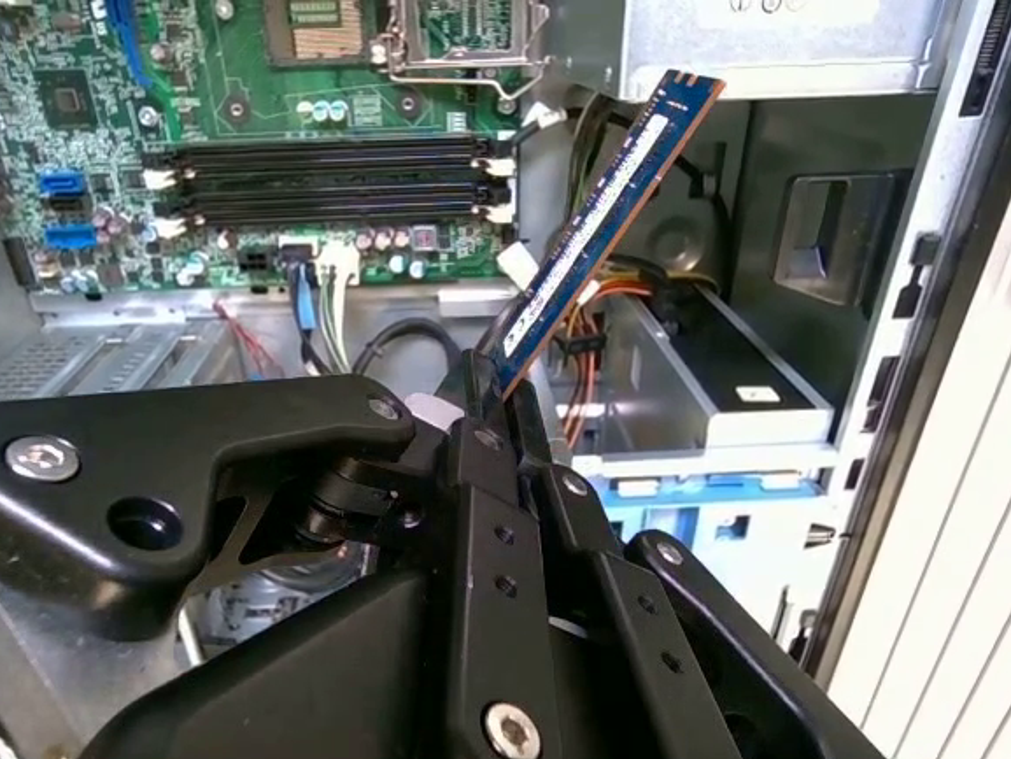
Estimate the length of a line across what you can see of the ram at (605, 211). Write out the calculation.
Physical size ≈ 7.0 cm
Opposite edges: (496, 374), (698, 75)
Apparent size = √((698 - 496)² + (374 - 75)²) = 361 px
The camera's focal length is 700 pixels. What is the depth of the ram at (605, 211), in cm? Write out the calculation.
Depth = focal length × physical size / apparent size = 700 × 7.0 / 361 = 13.6 cm
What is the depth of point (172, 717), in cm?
5.8
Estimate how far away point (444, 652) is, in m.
0.072
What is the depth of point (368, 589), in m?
0.082
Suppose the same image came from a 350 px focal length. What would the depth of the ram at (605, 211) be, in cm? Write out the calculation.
Depth = focal length × physical size / apparent size = 350 × 7.0 / 361 = 6.8 cm
